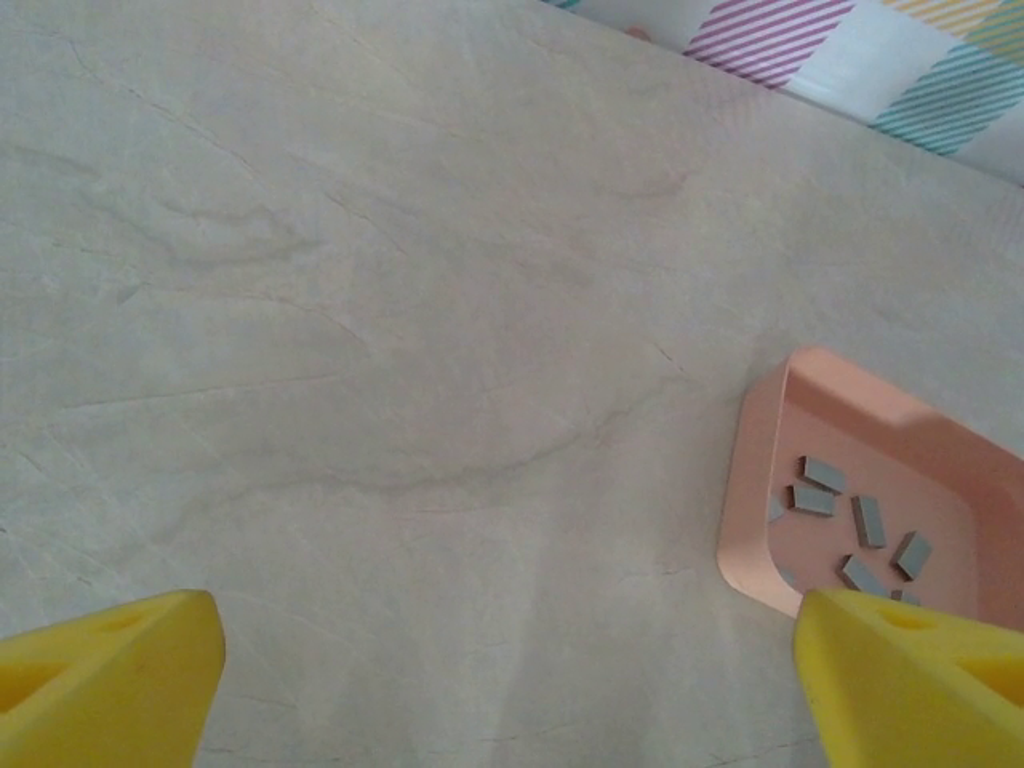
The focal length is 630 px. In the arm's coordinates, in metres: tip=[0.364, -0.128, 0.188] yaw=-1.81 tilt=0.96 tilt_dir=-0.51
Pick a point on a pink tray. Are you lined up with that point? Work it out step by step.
Pink tray: at (944, 484)
Where the gripper would land if lowered vertically: (345, 667)
Offset right in the image ≈ 0.337 m
Offset up in the image ≈ 0.102 m
Image right, in the arm's axes = (cos(yaw), sin(yaw)) = (cos(-1.81), sin(-1.81)) = (-0.237, -0.972)
Image up, in the arm's axes = (-sin(yaw), cos(yaw)) = (0.972, -0.237)
Move = offset right · image right + offset up · image up = 0.337 · (-0.237, -0.972) + 0.102 · (0.972, -0.237) = (0.019, -0.352) m
Target = tip + move = (0.364, -0.128) + (0.019, -0.352) = (0.383, -0.480) m
Distance to move = √(0.019² + (-0.352)²) = 0.353 m
Lined up (within 0.02 m)? 0.353 ≥ 0.02, so no
